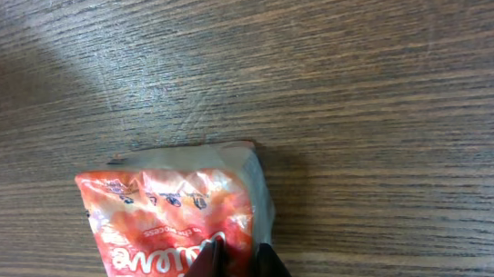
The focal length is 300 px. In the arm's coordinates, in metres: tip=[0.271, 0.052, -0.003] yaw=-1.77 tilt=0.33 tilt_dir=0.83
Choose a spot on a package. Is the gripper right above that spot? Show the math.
Package: at (173, 198)
Where the gripper would land: (237, 257)
Gap right in the picture ≈ -0.018 m
Gap up in the picture ≈ 0.021 m
Picture right, in the arm's axes = (cos(yaw), sin(yaw)) = (cos(-1.77), sin(-1.77)) = (-0.198, -0.980)
Picture up, in the arm's axes = (-sin(yaw), cos(yaw)) = (0.980, -0.198)
Move = gap right * picture right + gap up * picture up = -0.018 * (-0.198, -0.980) + 0.021 * (0.980, -0.198) = (0.024, 0.013) m
Target = tip + move = (0.271, 0.052) + (0.024, 0.013) = (0.295, 0.065) m
Distance to move = sqrt(0.024^2 + 0.013^2) = 0.027 m
Lined up (within 0.02 m)? 0.027 >= 0.02, so no
